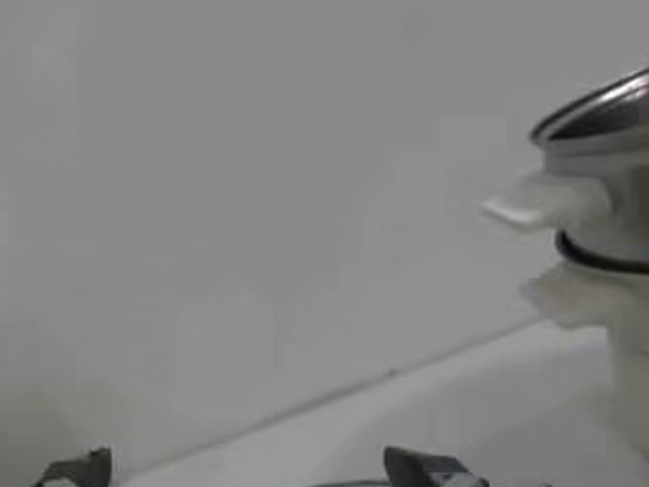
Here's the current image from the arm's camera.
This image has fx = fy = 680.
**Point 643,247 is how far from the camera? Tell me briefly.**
Depth: 370 mm.

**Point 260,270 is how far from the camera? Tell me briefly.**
Depth: 692 mm.

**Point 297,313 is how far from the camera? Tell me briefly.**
Depth: 704 mm.

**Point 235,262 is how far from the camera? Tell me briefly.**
Depth: 688 mm.

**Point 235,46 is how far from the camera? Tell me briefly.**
Depth: 659 mm.

